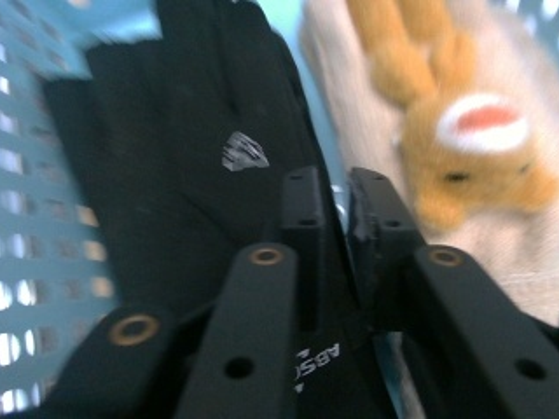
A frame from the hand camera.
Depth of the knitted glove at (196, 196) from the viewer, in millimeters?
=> around 135 mm
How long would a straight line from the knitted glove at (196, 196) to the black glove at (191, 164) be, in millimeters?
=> around 12 mm
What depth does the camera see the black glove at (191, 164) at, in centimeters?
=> around 13.7 cm
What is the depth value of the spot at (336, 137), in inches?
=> around 6.1 in
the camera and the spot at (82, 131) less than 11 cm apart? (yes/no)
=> no
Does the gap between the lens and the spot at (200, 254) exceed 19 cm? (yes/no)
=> no
